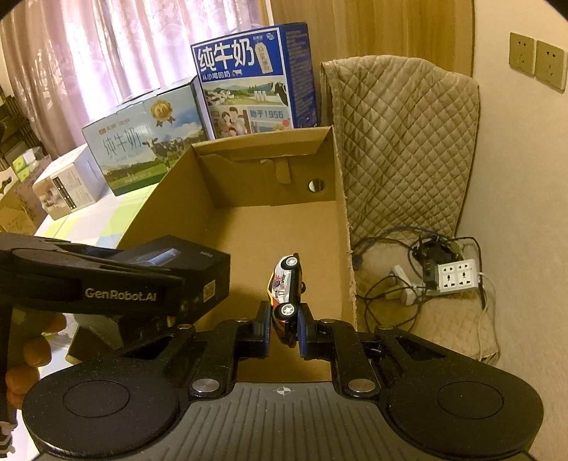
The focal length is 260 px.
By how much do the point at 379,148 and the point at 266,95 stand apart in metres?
0.284

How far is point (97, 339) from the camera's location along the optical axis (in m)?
0.174

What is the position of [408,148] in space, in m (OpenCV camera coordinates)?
(0.299, -0.233, 0.561)

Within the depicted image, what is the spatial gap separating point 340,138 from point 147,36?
126.0cm

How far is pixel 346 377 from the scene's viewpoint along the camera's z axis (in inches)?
2.39

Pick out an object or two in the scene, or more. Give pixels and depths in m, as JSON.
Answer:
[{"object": "quilted cover", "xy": [401, 141], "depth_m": 0.549}, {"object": "cardboard box", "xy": [284, 231], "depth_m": 0.386}]

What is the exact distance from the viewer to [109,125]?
428 mm

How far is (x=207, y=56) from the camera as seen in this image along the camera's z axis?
40.7 cm

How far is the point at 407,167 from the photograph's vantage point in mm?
594

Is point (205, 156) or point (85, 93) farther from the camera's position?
point (85, 93)

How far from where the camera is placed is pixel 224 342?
0.257ft

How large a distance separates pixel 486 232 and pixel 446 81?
401mm

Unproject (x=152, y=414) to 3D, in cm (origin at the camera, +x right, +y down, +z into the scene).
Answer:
(-2.8, 3.5, 4.2)

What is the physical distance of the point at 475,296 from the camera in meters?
0.578

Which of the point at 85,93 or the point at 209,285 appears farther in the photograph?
the point at 85,93

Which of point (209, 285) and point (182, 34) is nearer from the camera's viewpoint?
point (209, 285)

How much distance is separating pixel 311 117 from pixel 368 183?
227 mm

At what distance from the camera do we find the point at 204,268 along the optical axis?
18.6 centimetres
